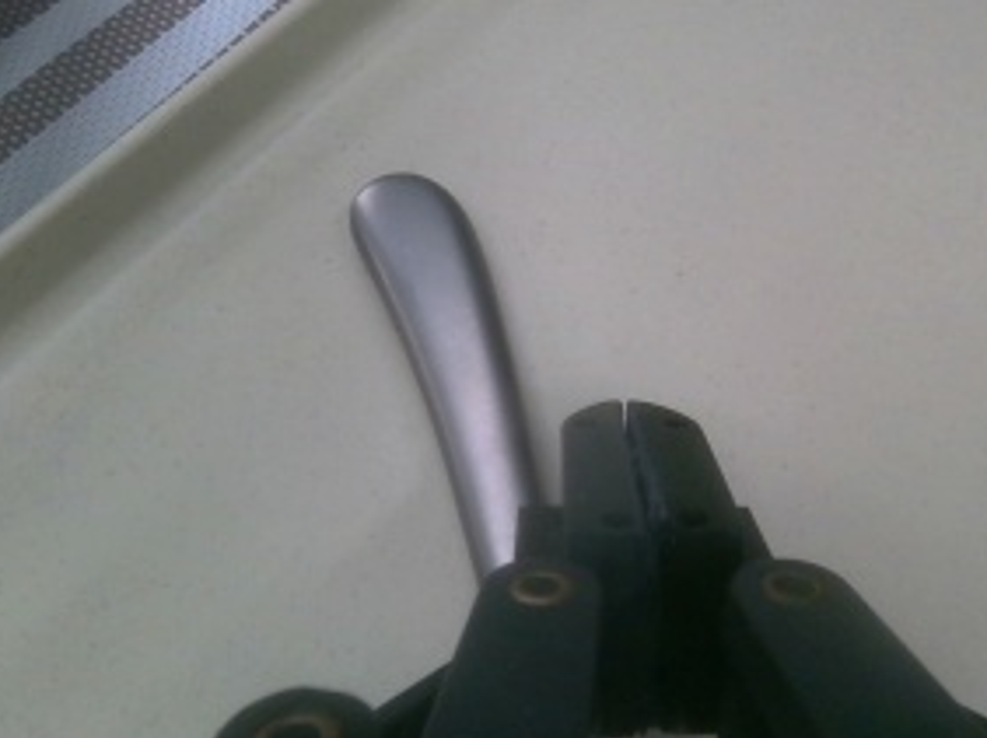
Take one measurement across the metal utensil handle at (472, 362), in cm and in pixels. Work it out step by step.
Physical size ≈ 1.5 cm
Edges: (417, 382), (506, 350)
Size in the image = sqrt((506 - 417)^2 + (382 - 350)^2) = 95 px
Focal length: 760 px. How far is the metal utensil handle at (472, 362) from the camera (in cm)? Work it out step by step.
Distance from the camera = focal length * physical size / size in the image = 760 * 1.5 / 95 = 12.0 cm
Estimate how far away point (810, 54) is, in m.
0.147
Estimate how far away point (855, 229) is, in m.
0.134
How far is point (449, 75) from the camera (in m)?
0.140
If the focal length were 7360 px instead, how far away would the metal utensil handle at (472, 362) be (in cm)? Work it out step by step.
Distance from the camera = focal length * physical size / size in the image = 7360 * 1.5 / 95 = 116.2 cm
